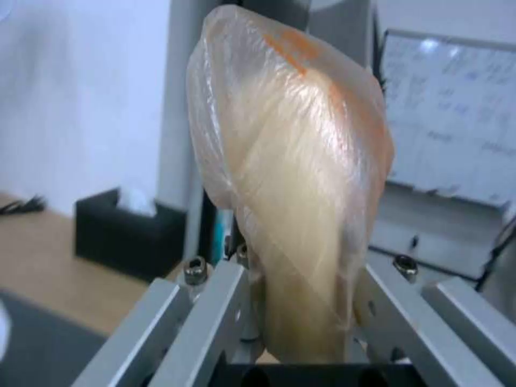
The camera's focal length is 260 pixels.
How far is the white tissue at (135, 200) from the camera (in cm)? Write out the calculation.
Physical size ~ 8.6 cm
Edge pixels: (118, 195), (155, 207)
Size in the image = sqrt((155 - 118)**2 + (207 - 195)**2) = 39 px
Depth = focal length * physical size / size in the image = 260 * 8.6 / 39 = 57.3 cm
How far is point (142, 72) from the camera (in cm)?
62.5
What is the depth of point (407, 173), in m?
2.395
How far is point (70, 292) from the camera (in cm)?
45.9
